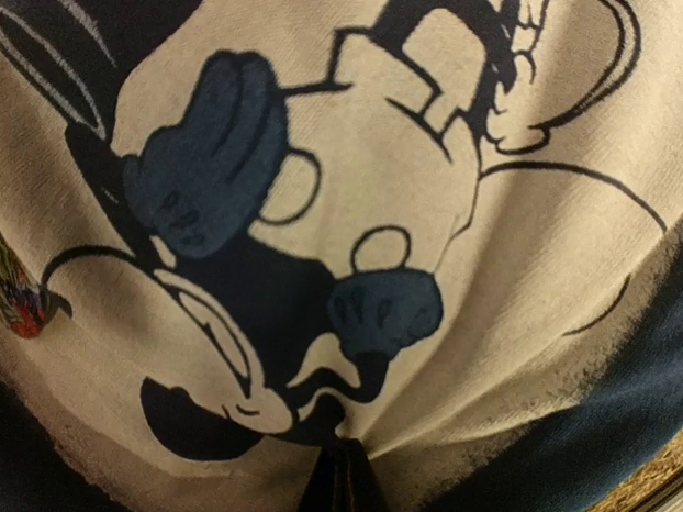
Q: If I'm looking through this camera, how far away is the spot at pixel (417, 230)?
(a) 6.3 centimeters (b) 9.5 centimeters
A: (a) 6.3 centimeters
Q: The spot at pixel (425, 347) — depth?
(a) 6.9 centimeters (b) 4.6 centimeters
A: (a) 6.9 centimeters
Q: Find the distance between the spot at pixel (388, 401) and the camera.
(a) 13.2 centimeters (b) 23.7 centimeters (c) 7.3 centimeters (d) 4.1 centimeters
A: (c) 7.3 centimeters
Q: Judging from the image, how far is the spot at pixel (284, 446) from the spot at pixel (388, 401)?
A: 2.6 centimeters
Q: what depth is the spot at pixel (342, 415) at
(a) 28.8 centimeters (b) 14.7 centimeters (c) 7.5 centimeters
A: (c) 7.5 centimeters
Q: If I'm looking through this camera, how far away is the spot at pixel (388, 344)?
(a) 27.0 centimeters (b) 13.7 centimeters (c) 6.9 centimeters (d) 53.4 centimeters
A: (c) 6.9 centimeters
